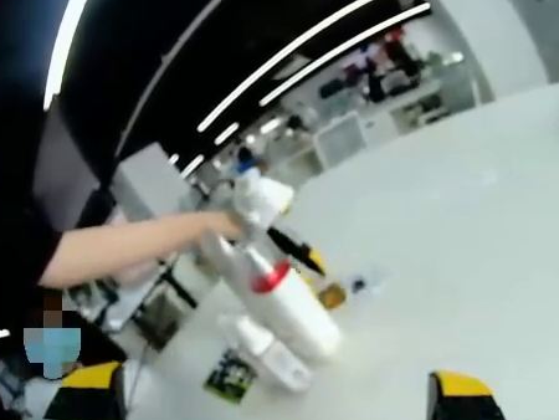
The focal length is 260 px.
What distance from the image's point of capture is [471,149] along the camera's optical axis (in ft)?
1.571

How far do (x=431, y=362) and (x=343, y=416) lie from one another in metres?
0.096

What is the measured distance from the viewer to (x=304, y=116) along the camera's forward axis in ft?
16.685

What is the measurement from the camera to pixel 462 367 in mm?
152

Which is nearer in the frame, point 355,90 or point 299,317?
point 299,317

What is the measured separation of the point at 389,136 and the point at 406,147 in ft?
4.934

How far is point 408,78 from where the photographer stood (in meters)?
2.848

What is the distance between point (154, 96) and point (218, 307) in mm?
3968

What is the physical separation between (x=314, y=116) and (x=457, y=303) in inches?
207.27

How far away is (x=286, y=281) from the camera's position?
0.242 m

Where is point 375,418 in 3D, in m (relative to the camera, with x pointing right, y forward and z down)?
(0.084, 0.161, 0.172)

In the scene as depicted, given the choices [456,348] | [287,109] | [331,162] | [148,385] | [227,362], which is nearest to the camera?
[456,348]

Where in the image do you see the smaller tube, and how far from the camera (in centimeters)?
[271,353], 22.1 centimeters

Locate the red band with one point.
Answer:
[271,277]

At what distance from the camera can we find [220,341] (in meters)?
0.437

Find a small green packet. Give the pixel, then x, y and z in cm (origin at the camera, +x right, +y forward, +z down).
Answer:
(231, 374), at (-7.1, 32.5, 23.7)

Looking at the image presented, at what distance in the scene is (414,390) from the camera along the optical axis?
0.536ft

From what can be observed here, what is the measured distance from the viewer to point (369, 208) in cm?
55.4

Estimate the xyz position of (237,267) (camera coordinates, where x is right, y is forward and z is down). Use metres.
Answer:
(-0.042, 0.261, 0.058)

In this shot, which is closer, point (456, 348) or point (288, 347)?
point (456, 348)
